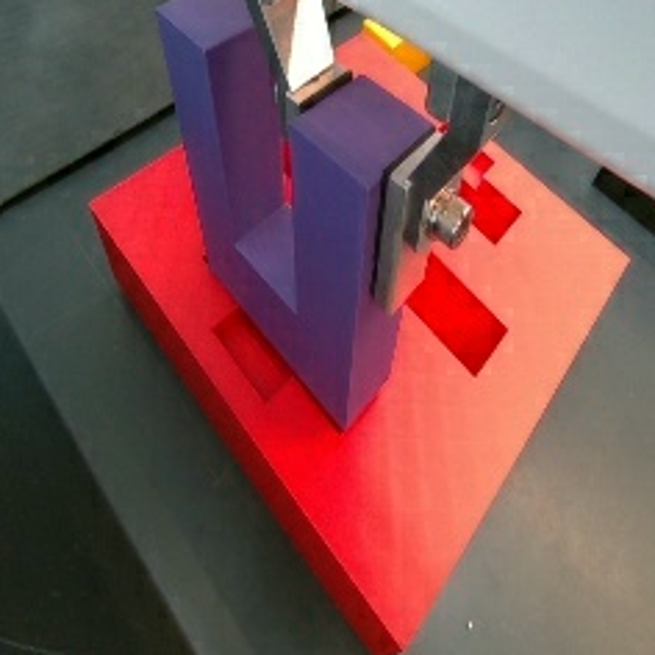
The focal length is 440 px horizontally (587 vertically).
<question>I need to know: is the spot at 606,459 over 38 cm from the camera? Return a boolean.</question>
<answer>False</answer>
<question>I want the one farther from the camera, the spot at 417,592 or the spot at 209,453.</question>
<answer>The spot at 209,453</answer>
<question>what depth is the spot at 484,584 at
Round it.</question>
<answer>Approx. 23 cm</answer>
<question>From this vantage point, how far off is the spot at 267,154? Round it.</question>
<answer>Approx. 18 cm</answer>
<question>Along the viewing direction, how far away is the spot at 62,617? Round it.</question>
<answer>Approx. 14 cm</answer>
<question>Work out how far the spot at 459,406 is from the camera's viewpoint. Round it.</question>
<answer>Approx. 21 cm</answer>
<question>If you measured straight from the spot at 417,592 to the spot at 606,459 with a ruler, what would you get? Round it.</question>
<answer>Approx. 17 cm</answer>
<question>What distance separates the spot at 484,584 from the spot at 459,406? Round it.</question>
<answer>Approx. 8 cm</answer>
